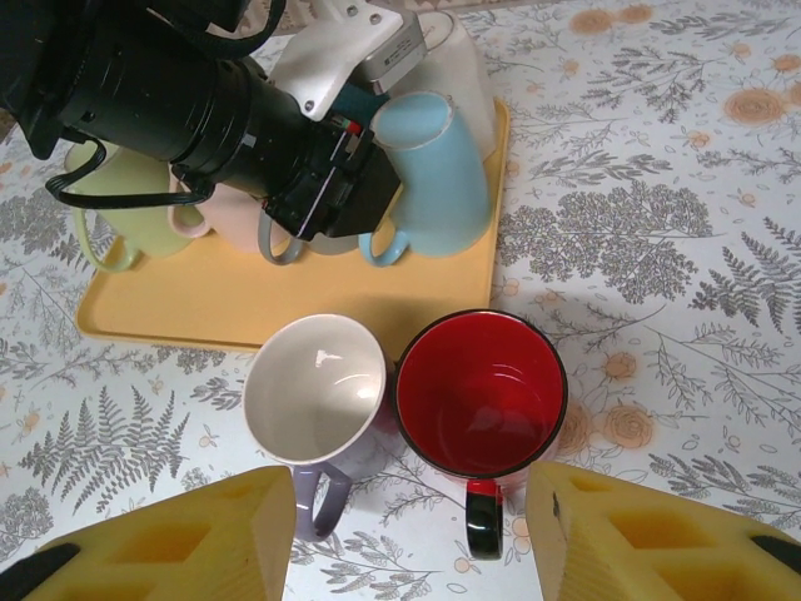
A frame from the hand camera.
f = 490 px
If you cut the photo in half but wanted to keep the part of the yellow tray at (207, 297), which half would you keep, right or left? left
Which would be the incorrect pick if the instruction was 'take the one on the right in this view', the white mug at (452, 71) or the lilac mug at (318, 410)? the lilac mug
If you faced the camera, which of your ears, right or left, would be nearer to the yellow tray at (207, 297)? right
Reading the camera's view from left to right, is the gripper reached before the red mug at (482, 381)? yes
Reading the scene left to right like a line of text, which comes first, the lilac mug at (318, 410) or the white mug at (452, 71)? the lilac mug
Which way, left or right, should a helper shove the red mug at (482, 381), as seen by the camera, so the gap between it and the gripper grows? right
